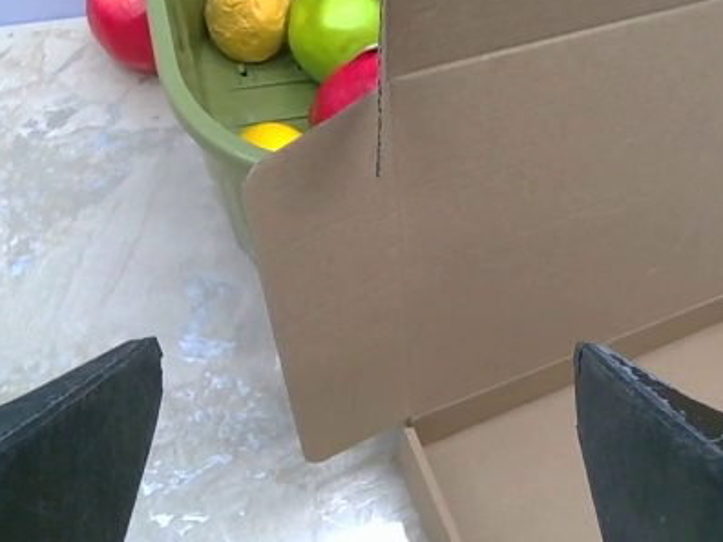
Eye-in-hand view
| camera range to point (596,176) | 28.6 cm |
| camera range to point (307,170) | 22.7 cm |
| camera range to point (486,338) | 32.7 cm |
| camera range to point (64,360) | 41.5 cm |
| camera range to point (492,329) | 32.3 cm |
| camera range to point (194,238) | 45.4 cm |
